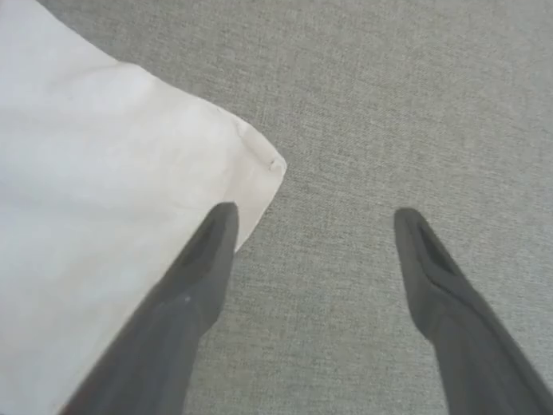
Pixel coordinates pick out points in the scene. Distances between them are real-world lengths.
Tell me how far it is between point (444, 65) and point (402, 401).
About 16.0 cm.
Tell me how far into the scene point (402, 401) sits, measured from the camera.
Its depth is about 17.0 cm.
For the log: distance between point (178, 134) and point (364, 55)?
roughly 9.5 cm
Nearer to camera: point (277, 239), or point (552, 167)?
Point (277, 239), by the look of it.
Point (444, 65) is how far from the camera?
The depth is 18.9 cm.
